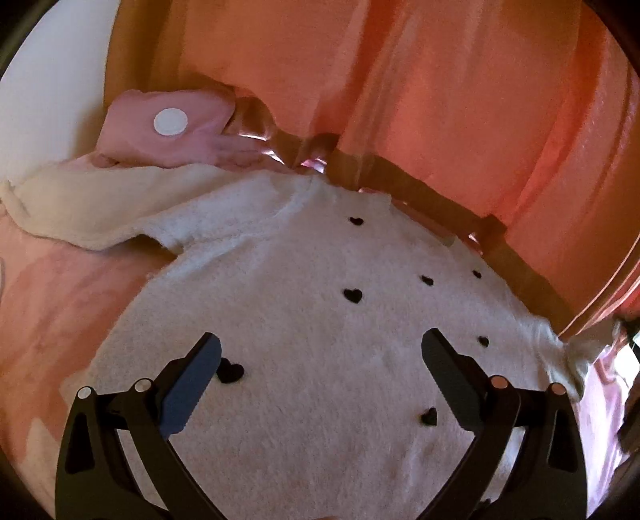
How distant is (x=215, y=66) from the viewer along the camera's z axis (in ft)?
0.842

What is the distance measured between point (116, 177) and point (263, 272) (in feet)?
0.716

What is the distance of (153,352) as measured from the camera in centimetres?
12.6

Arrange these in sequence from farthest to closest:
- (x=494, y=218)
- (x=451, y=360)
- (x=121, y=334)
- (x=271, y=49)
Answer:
(x=494, y=218)
(x=271, y=49)
(x=121, y=334)
(x=451, y=360)

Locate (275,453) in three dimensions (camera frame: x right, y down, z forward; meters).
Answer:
(-0.024, 0.114, 0.110)

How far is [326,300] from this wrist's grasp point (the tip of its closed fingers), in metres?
0.077

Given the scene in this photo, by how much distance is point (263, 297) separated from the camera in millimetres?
190

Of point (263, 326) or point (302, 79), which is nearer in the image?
point (263, 326)

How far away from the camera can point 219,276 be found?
18.9 cm

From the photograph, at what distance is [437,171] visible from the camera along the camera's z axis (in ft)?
1.087

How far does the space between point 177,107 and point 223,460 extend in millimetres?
390

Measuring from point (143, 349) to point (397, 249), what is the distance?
0.279 meters

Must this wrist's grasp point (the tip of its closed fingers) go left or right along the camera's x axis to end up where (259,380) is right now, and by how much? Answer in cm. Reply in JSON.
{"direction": "left", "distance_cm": 3.7}

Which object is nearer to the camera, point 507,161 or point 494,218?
point 507,161

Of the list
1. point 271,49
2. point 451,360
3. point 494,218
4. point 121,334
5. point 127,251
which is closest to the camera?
point 451,360

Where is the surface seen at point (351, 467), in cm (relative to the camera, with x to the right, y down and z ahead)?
(2.1, 13.1, 11.3)

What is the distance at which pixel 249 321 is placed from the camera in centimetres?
17.1

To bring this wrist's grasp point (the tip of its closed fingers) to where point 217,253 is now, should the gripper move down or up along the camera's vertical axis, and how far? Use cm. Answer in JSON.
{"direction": "up", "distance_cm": 3.9}

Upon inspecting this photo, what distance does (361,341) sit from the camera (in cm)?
18.9

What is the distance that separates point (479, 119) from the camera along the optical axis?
249mm

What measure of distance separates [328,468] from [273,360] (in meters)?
0.083

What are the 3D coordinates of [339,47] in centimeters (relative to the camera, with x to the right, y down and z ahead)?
(2.7, -26.3, 22.6)

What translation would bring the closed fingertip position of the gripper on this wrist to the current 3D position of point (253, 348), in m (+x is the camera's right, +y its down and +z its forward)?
(-0.044, 0.026, 0.027)

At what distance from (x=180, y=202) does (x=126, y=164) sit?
16.0cm

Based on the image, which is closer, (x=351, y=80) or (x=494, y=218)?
(x=351, y=80)

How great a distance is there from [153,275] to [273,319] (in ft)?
0.337

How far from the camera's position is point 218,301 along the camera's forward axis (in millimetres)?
173
